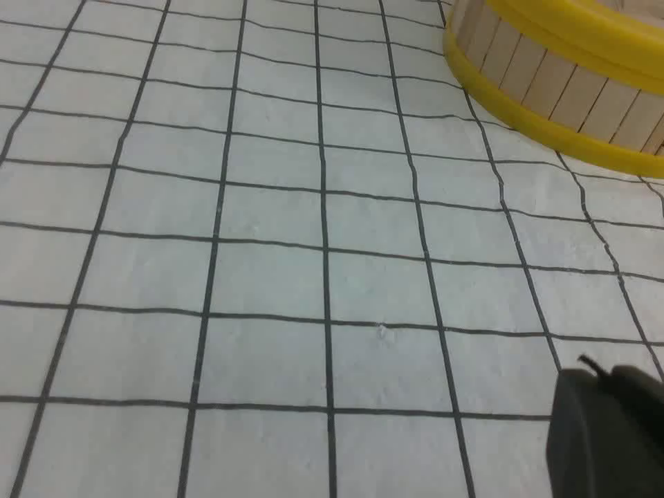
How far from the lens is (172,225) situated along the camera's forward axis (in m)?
0.272

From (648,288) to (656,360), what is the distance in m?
0.044

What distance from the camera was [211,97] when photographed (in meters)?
0.344

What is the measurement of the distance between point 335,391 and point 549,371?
0.091 m

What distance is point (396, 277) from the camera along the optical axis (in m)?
0.274

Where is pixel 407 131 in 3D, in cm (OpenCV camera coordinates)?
(4.3, -6.7, 35.4)

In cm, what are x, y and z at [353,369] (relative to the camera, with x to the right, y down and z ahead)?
(0.8, 4.6, 23.7)

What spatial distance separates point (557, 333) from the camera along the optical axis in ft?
0.877

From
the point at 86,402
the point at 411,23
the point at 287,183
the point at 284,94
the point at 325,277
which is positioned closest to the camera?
the point at 86,402

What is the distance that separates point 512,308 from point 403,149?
0.114m

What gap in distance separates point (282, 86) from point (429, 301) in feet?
0.548

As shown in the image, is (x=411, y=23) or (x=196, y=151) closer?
(x=196, y=151)

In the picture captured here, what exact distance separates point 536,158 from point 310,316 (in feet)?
0.607

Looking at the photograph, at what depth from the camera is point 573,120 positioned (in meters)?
0.356

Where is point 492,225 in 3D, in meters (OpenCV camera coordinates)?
(0.080, -0.012, 0.310)

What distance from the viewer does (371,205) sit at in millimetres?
305

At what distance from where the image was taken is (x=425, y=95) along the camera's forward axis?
0.385m

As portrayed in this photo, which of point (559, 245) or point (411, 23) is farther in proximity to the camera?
point (411, 23)

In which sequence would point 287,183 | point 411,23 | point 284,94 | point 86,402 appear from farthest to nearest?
point 411,23 → point 284,94 → point 287,183 → point 86,402

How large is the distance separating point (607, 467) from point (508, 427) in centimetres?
15.3

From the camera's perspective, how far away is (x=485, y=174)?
13.32 inches

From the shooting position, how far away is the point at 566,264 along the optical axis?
30.0 centimetres
